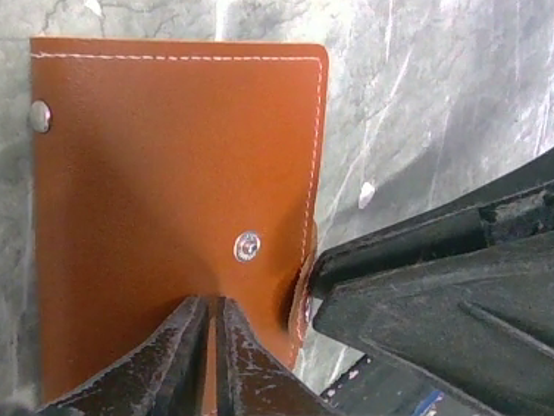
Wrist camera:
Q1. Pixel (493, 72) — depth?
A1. 26.8 centimeters.

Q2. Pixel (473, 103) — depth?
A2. 26.3 centimeters.

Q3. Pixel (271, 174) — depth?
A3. 15.2 centimeters.

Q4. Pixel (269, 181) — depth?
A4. 15.2 centimeters.

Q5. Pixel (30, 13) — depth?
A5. 12.0 centimeters.

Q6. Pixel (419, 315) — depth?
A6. 14.5 centimeters.

